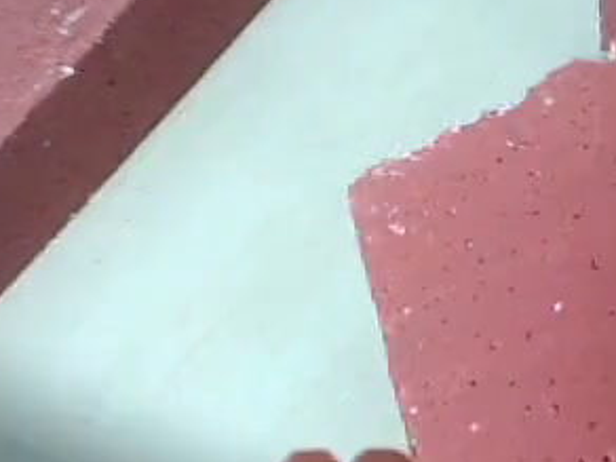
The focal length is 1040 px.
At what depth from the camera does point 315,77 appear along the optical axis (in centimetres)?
39.6

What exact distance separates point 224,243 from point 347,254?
0.046m

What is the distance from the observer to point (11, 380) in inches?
14.32

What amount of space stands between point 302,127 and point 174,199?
0.055 m

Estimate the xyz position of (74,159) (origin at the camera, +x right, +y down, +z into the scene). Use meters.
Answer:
(-0.084, -0.026, 0.380)

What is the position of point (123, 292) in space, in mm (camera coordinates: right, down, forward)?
(-66, 22, 372)

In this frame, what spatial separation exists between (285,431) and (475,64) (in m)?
0.150

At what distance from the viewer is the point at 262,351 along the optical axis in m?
0.347

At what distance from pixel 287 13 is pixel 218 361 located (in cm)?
14.8

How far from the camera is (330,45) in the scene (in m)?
0.402

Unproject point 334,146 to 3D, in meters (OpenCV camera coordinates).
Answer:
(0.010, -0.031, 0.378)

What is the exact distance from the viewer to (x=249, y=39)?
16.26 inches

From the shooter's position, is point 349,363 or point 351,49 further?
point 351,49

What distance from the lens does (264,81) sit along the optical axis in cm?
40.1

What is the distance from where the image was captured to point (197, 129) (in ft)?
1.309

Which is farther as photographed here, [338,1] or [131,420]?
[338,1]

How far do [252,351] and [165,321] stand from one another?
0.035 meters

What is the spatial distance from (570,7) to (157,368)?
197 millimetres

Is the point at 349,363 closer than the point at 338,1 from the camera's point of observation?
Yes

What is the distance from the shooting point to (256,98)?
0.398 meters

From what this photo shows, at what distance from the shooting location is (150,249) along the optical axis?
377 mm
